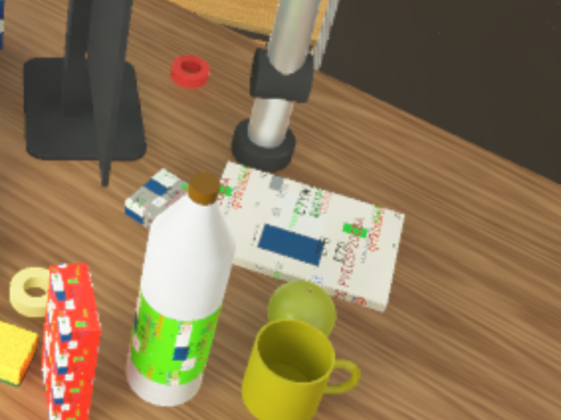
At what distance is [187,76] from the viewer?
1.61 metres

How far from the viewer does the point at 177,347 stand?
3.757 feet

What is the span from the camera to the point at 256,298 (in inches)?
53.55

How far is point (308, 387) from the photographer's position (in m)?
1.19

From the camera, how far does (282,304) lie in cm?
128.1

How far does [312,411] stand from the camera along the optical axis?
4.053 feet

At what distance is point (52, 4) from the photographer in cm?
169.9

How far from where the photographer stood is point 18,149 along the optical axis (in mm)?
1453
